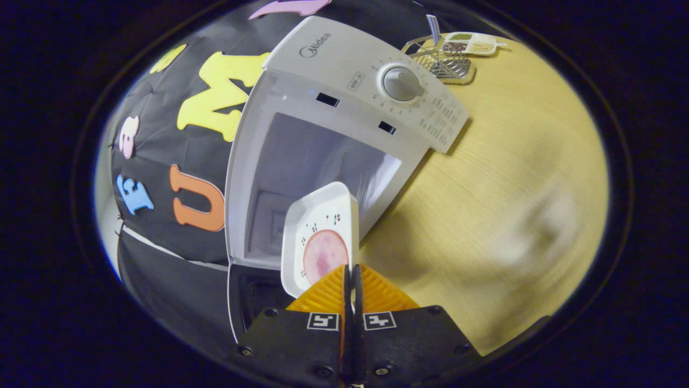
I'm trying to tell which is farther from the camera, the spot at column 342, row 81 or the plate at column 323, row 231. plate at column 323, row 231
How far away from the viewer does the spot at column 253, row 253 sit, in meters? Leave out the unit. 0.262
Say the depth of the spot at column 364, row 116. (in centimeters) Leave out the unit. 17.6
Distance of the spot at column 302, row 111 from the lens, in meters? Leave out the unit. 0.150
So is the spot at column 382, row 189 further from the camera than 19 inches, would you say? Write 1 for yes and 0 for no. 0
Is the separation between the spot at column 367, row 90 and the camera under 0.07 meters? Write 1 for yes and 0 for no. 0
